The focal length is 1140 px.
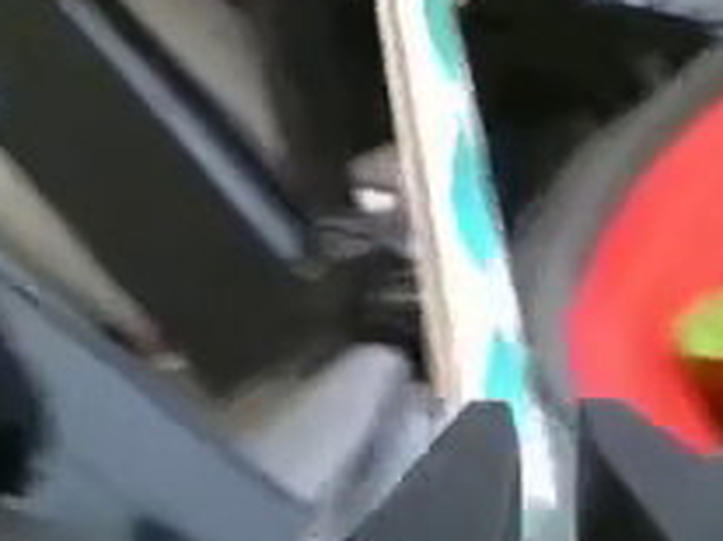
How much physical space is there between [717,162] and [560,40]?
0.449 ft

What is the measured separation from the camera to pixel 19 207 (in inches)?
124.84

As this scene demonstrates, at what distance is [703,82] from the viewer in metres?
0.41

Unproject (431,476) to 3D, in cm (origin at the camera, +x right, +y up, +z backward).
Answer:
(0.5, -1.6, -8.6)

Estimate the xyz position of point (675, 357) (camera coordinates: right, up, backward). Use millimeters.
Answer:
(110, -30, -386)

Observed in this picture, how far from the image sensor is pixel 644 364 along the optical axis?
1.248 feet

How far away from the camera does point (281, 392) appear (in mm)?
3178

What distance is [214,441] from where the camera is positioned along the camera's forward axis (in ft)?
7.86

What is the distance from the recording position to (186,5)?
2.89m

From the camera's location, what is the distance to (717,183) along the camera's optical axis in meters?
0.41

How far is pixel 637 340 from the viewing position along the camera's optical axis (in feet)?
1.27

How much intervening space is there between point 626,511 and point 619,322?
0.32 meters

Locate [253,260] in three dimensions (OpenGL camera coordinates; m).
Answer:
(-0.272, 0.029, -2.973)

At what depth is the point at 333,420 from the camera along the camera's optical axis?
2835 millimetres

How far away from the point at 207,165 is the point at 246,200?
0.431 ft
